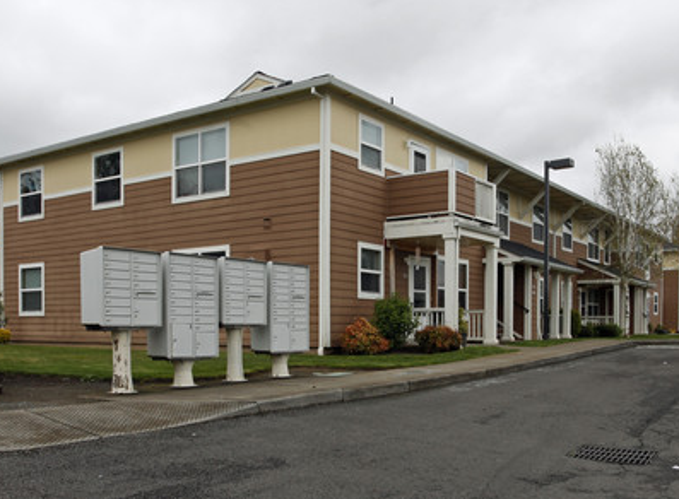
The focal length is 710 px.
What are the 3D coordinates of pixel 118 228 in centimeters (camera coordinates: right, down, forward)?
(-651, -63, 2079)

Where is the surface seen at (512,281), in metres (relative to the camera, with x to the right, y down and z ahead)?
(5.81, 1.06, 24.28)

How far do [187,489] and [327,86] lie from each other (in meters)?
12.3

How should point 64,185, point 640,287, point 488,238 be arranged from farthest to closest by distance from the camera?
1. point 640,287
2. point 64,185
3. point 488,238

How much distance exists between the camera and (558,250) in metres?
31.6

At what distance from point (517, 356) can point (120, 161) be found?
1256cm

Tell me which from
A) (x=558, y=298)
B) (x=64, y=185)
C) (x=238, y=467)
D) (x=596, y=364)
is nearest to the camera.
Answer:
(x=238, y=467)

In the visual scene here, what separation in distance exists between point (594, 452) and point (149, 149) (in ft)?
52.6

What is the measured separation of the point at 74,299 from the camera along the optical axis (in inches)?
857

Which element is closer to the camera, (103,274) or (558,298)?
(103,274)

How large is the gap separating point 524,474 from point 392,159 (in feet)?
43.8

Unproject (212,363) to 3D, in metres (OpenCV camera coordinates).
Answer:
(-2.55, 2.28, 14.30)

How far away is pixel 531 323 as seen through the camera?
2662 centimetres

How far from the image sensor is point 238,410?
845 centimetres

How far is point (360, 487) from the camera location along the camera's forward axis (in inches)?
218

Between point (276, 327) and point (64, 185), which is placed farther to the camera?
point (64, 185)

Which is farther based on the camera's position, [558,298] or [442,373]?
[558,298]

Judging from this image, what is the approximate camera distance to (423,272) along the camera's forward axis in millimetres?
19819

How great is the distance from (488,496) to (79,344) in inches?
714

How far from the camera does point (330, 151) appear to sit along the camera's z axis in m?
16.4

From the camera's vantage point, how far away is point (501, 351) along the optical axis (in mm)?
18014

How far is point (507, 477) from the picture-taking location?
6064 millimetres

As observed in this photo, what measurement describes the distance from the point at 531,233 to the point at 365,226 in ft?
44.6
